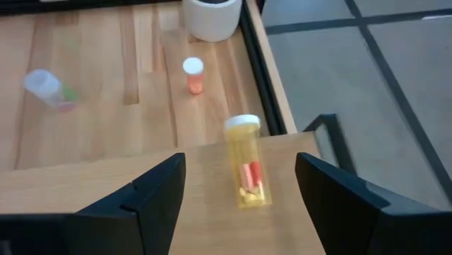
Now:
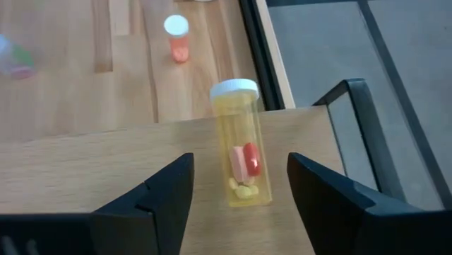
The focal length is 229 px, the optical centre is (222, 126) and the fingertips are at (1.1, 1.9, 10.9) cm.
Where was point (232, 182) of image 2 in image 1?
[241, 191]
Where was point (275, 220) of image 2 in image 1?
[276, 220]
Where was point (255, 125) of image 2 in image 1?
[257, 148]
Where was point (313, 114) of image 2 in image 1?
[304, 138]
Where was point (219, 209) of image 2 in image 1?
[231, 211]
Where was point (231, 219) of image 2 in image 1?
[240, 219]
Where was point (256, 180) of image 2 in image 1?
[260, 189]
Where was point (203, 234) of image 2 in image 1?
[218, 231]
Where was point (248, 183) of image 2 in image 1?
[254, 191]
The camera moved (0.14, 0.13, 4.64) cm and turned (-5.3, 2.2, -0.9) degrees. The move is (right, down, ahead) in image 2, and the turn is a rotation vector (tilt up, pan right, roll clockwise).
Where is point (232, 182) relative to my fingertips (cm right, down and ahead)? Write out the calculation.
Same point in image 1: (241, 191)
Lens distortion: small
With the camera's turn undone = (241, 191) rotated by (5.3, -2.2, 0.9) degrees = (231, 169)
Parallax in y = 169 - 182 = -13 px
Pixels from centre = 169 - 126 = 43 px
Depth = (focal length · move down - pixels from centre · move ahead) / parallax = (229 · 0.13 - 43 · 4.64) / (-13) = (29.77 - 199.52) / (-13) = -169.75 / (-13) = 13.1 cm
Right of the camera = (x - centre x) · depth / focal length = (232 - 222) · 13.1 / 229 = 0.6 cm
Down from the camera = (y - centre y) · depth / focal length = (182 - 126) · 13.1 / 229 = 3.2 cm
Offset = (right, down, depth) - fingertips = (0.6, 3.2, 13.1) - (1.1, 1.9, 10.9) = (-0.5, 1.3, 2.2) cm
Between the fingers? no
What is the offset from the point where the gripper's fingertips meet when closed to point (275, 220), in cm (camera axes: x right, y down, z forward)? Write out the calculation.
Same point in image 1: (276, 220)
Lens distortion: small
With the camera's turn undone = (276, 220) rotated by (5.3, -2.2, 0.9) degrees = (264, 196)
Parallax in y = 196 - 220 = -24 px
Pixels from centre = 196 - 126 = 70 px
Depth = (focal length · move down - pixels from centre · move ahead) / parallax = (229 · 0.13 - 70 · 4.64) / (-24) = (29.77 - 324.8) / (-24) = -295.03 / (-24) = 12.3 cm
Right of the camera = (x - centre x) · depth / focal length = (275 - 222) · 12.3 / 229 = 2.8 cm
Down from the camera = (y - centre y) · depth / focal length = (220 - 126) · 12.3 / 229 = 5.0 cm
Offset = (right, down, depth) - fingertips = (2.8, 5.0, 12.3) - (1.1, 1.9, 10.9) = (1.7, 3.1, 1.4) cm
Between the fingers? no
